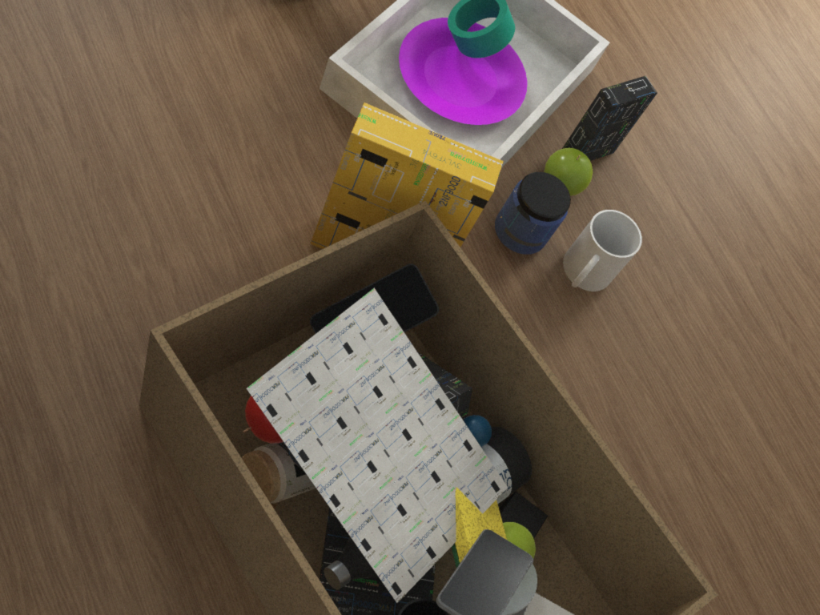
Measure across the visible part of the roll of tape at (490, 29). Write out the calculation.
Actual size ≈ 10.6 cm
Edges: (449, 29), (514, 29)
Apparent size = 514 − 449 = 65 px
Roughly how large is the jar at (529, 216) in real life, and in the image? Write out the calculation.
Actual size ≈ 12.9 cm
Edges: (509, 248), (556, 178)
Apparent size = √((556 − 509)² + (248 − 178)²) = 84 px
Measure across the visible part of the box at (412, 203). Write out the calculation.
Actual size ≈ 19.3 cm
Edges: (336, 173), (472, 227)
Apparent size = √((472 − 336)² + (227 − 173)²) = 146 px
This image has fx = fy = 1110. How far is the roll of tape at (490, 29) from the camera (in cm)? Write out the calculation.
Distance from the camera = focal length × actual size ÷ apparent size = 1110 × 10.6 ÷ 65 = 181.0 cm
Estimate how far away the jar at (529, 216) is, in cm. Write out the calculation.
Distance from the camera = focal length × actual size ÷ apparent size = 1110 × 12.9 ÷ 84 = 170.5 cm
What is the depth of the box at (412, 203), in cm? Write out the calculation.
Distance from the camera = focal length × actual size ÷ apparent size = 1110 × 19.3 ÷ 146 = 146.7 cm
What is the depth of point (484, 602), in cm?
122.5
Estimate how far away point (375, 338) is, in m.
1.31
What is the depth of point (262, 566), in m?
1.29
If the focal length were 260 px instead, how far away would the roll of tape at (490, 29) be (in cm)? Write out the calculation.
Distance from the camera = focal length × actual size ÷ apparent size = 260 × 10.6 ÷ 65 = 42.4 cm
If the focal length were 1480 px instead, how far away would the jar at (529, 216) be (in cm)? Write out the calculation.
Distance from the camera = focal length × actual size ÷ apparent size = 1480 × 12.9 ÷ 84 = 227.3 cm
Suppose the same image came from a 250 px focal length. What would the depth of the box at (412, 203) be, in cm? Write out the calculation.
Distance from the camera = focal length × actual size ÷ apparent size = 250 × 19.3 ÷ 146 = 33.0 cm
